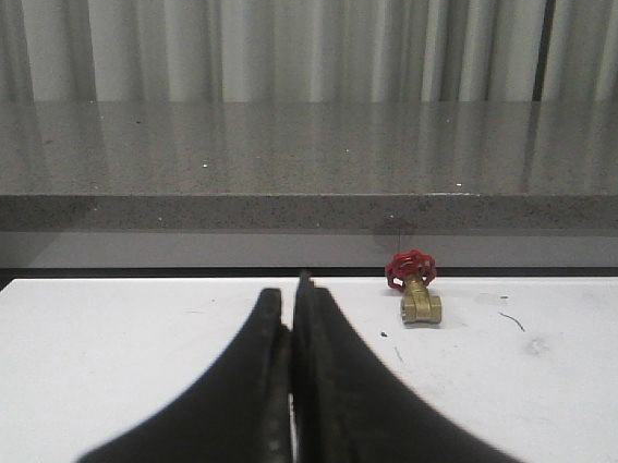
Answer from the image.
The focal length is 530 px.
Operator: Which of these is closer to the viewer: pixel x=336, y=352 or pixel x=446, y=302? Tell me briefly.
Robot: Looks like pixel x=336, y=352.
Operator: How far is pixel x=266, y=417 from me, looking through this camera? Answer in a sentence.
Robot: That's 7.3 cm.
Operator: Find the distance between pixel x=590, y=245 and the camera. Answer in a sentence.
Robot: Its depth is about 58.5 cm.
Operator: Nearer to camera: pixel x=460, y=84, or pixel x=252, y=196? Answer in a sentence.
Robot: It looks like pixel x=252, y=196 is nearer.
